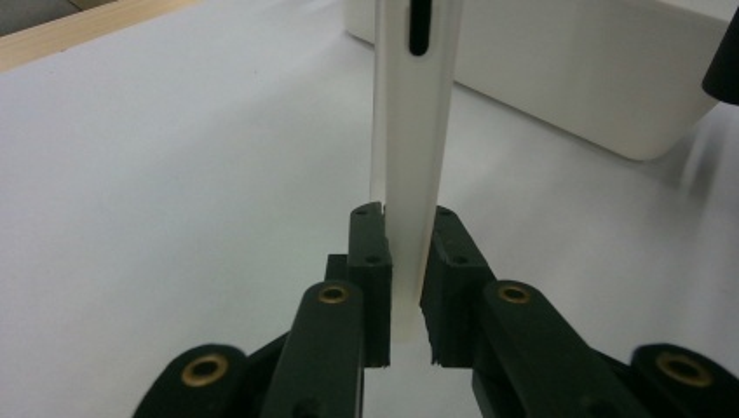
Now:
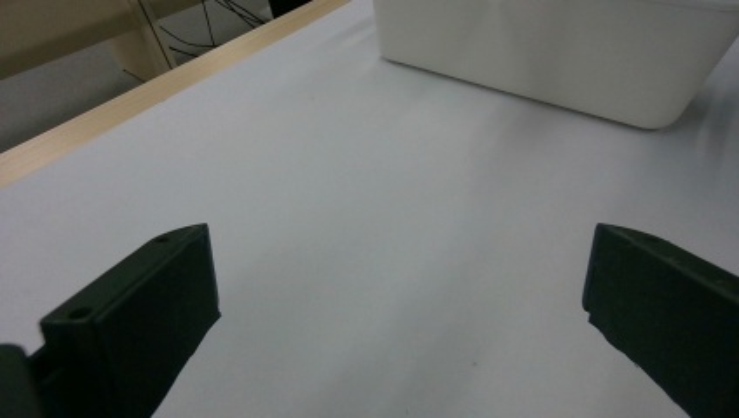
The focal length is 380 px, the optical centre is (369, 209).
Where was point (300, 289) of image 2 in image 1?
[198, 334]
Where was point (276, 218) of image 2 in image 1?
[183, 229]
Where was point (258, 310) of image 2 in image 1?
[137, 362]
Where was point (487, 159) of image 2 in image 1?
[451, 176]
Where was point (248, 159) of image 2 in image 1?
[160, 144]
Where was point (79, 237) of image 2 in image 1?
out of view
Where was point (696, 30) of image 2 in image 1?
[710, 57]
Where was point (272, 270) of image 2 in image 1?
[165, 304]
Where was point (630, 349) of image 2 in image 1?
on the gripper
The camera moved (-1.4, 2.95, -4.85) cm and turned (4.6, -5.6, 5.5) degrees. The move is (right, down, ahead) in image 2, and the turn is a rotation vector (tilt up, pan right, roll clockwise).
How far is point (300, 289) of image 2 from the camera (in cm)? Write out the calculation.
In image 1: (198, 334)
Lens distortion: small
With the camera's turn undone = (198, 334) rotated by (-4.6, 5.6, -5.5) degrees = (250, 378)
Disparity in y = 378 − 289 = 89 px
Pixels from centre = 378 − 209 = 169 px
Depth = (focal length × move down − pixels from centre × move ahead) / disparity = (380 × 2.95 − 169 × (-4.85)) / 89 = (1121 − (-819.65)) / 89 = 1940.65 / 89 = 21.8 cm
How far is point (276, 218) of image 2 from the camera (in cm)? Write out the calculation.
In image 1: (183, 229)
Lens distortion: small
With the camera's turn undone = (183, 229) rotated by (-4.6, 5.6, -5.5) degrees = (230, 274)
Disparity in y = 274 − 218 = 56 px
Pixels from centre = 274 − 209 = 65 px
Depth = (focal length × move down − pixels from centre × move ahead) / disparity = (380 × 2.95 − 65 × (-4.85)) / 56 = (1121 − (-315.25)) / 56 = 1436.25 / 56 = 25.6 cm
